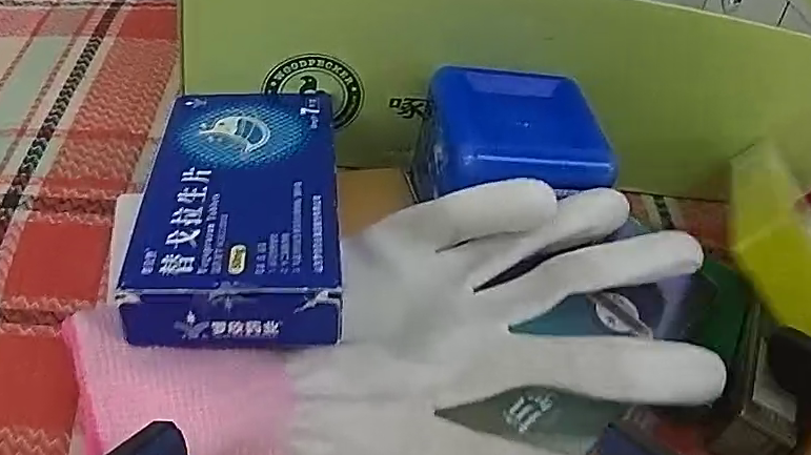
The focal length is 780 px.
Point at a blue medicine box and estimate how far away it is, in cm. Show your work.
Position in the image: (234, 257)
Endpoints: (135, 222), (336, 219)
Size in the image = √((336 - 135)² + (222 - 219)²) = 201 px
Physical size ≈ 5.5 cm
Depth = focal length × physical size / size in the image = 780 × 5.5 / 201 = 21.3 cm
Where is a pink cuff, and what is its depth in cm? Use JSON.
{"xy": [228, 400], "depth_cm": 18.3}
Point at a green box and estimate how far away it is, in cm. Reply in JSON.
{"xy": [702, 44], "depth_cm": 26.6}
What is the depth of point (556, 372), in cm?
18.7
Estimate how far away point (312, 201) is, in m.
0.221
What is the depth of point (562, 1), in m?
0.252
